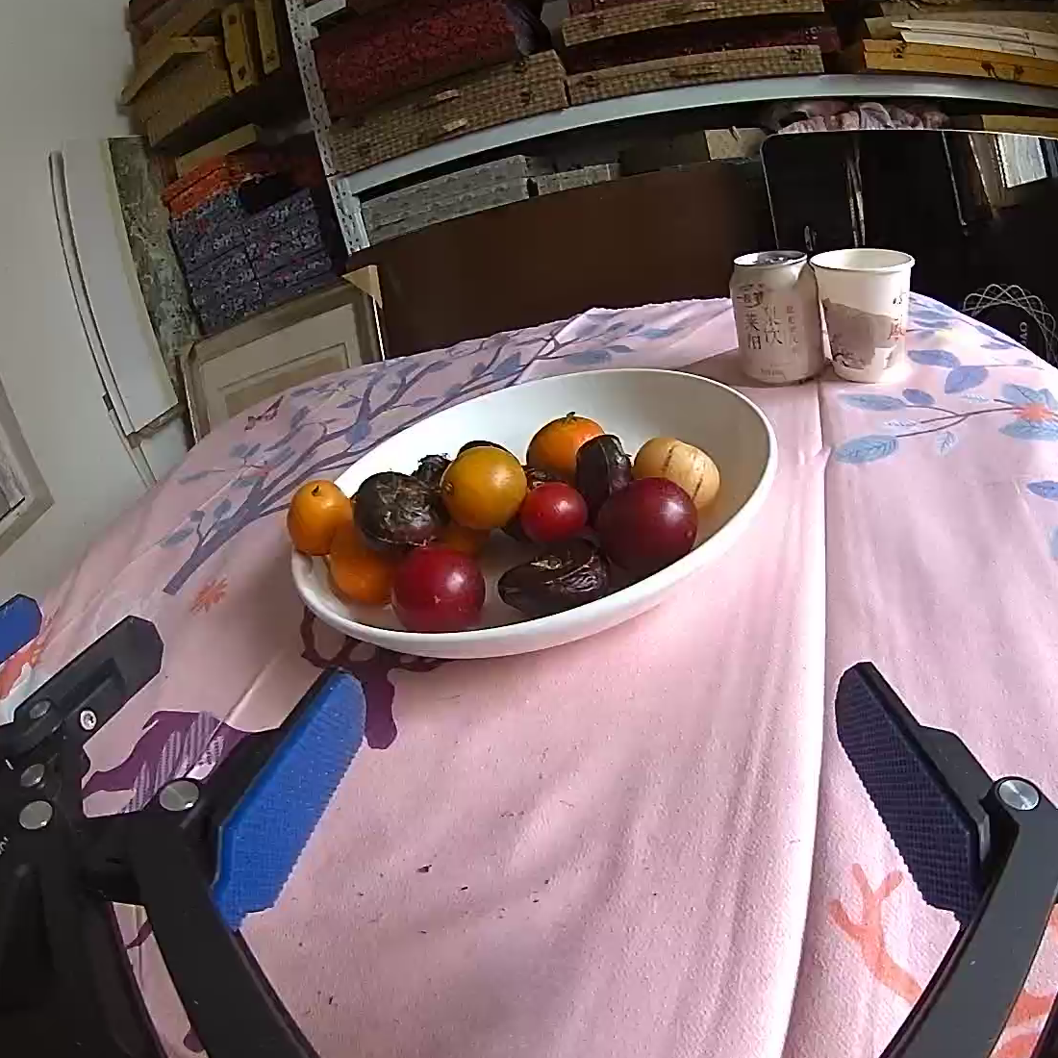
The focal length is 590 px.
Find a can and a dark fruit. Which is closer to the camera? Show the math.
Can: at (777, 311), depth ≈ 38.0 cm
Dark fruit: at (648, 523), depth ≈ 23.4 cm
Compare the depths: 23.4 < 38.0
Closer: dark fruit
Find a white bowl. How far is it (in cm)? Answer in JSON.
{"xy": [638, 407], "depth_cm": 37.9}
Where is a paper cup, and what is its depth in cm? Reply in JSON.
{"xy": [863, 285], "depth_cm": 33.7}
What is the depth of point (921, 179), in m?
0.903
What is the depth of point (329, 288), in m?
1.197
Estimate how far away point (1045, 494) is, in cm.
22.5
